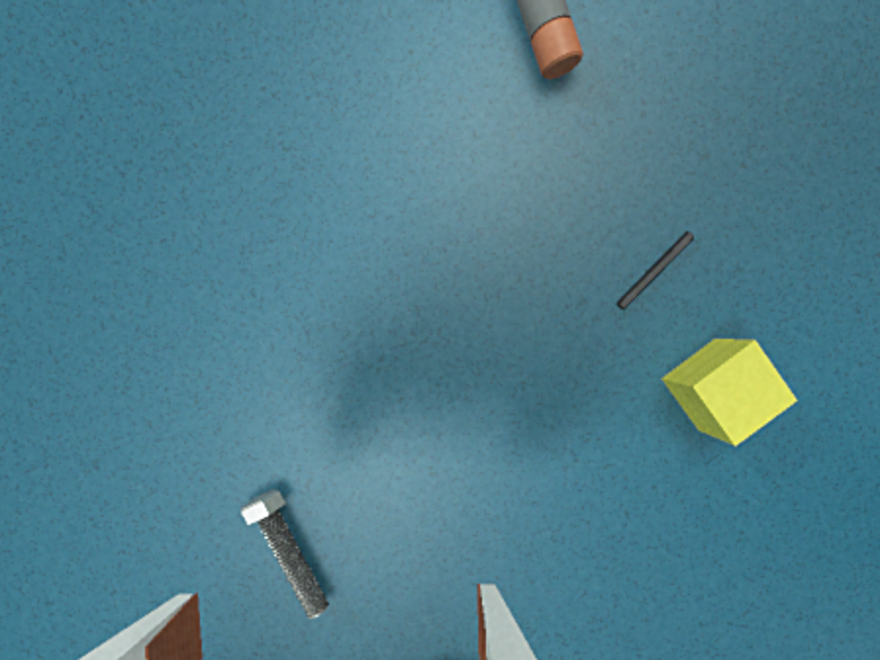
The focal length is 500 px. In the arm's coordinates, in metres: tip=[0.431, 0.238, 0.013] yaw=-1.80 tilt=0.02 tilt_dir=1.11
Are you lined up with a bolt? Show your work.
Bolt: pixel (287, 551)
Going straight down, the gripper lands at: (388, 496)
Error right in the image: about -0.040 m
Error up in the image: about -0.019 m
Image right, in the arm's axes = (cos(yaw), sin(yaw)) = (cos(-1.80), sin(-1.80)) = (-0.227, -0.974)
Image up, in the arm's axes = (-sin(yaw), cos(yaw)) = (0.974, -0.227)
Move = error right * image right + error up * image up = -0.040 * (-0.227, -0.974) + (-0.019) * (0.974, -0.227) = (-0.009, 0.043) m
New position = tip + move = (0.431, 0.238) + (-0.009, 0.043) = (0.422, 0.281) m
Length of the move = sqrt((-0.009)^2 + 0.043^2) = 0.044 m
Lined up (within 0.02 m)? 0.044 >= 0.02, so no
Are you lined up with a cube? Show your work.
Cube: pixel (730, 388)
Going straight down, the gripper lands at: (388, 496)
Error right in the image: about 0.131 m
Error up in the image: about 0.049 m
Image right, in the arm's axes = (cos(yaw), sin(yaw)) = (cos(-1.80), sin(-1.80)) = (-0.227, -0.974)
Image up, in the arm's axes = (-sin(yaw), cos(yaw)) = (0.974, -0.227)
Move = error right * image right + error up * image up = 0.131 * (-0.227, -0.974) + 0.049 * (0.974, -0.227) = (0.018, -0.139) m
New position = tip + move = (0.431, 0.238) + (0.018, -0.139) = (0.449, 0.099) m
Length of the move = sqrt(0.018^2 + (-0.139)^2) = 0.140 m
Lined up (within 0.02 m)? 0.140 >= 0.02, so no
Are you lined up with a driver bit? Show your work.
Driver bit: pixel (655, 271)
Going straight down, the gripper lands at: (388, 496)
Error right in the image: about 0.111 m
Error up in the image: about 0.095 m
Image right, in the arm's axes = (cos(yaw), sin(yaw)) = (cos(-1.80), sin(-1.80)) = (-0.227, -0.974)
Image up, in the arm's axes = (-sin(yaw), cos(yaw)) = (0.974, -0.227)
Move = error right * image right + error up * image up = 0.111 * (-0.227, -0.974) + 0.095 * (0.974, -0.227) = (0.067, -0.130) m
New position = tip + move = (0.431, 0.238) + (0.067, -0.130) = (0.498, 0.108) m
Length of the move = sqrt(0.067^2 + (-0.130)^2) = 0.146 m
Lined up (within 0.02 m)? 0.146 >= 0.02, so no
